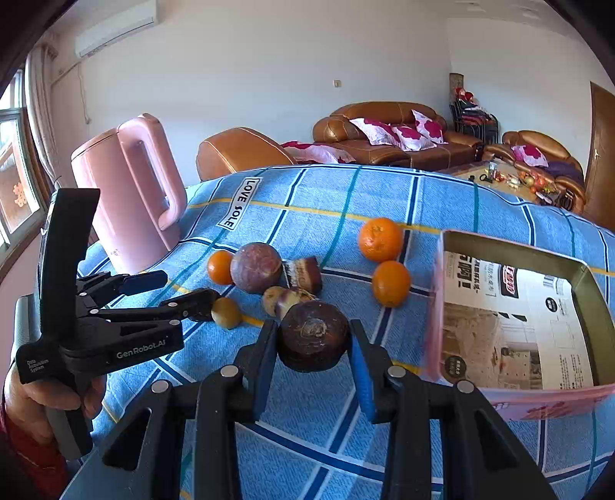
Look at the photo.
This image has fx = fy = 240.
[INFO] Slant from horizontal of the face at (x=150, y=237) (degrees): 88
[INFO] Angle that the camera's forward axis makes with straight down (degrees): 56
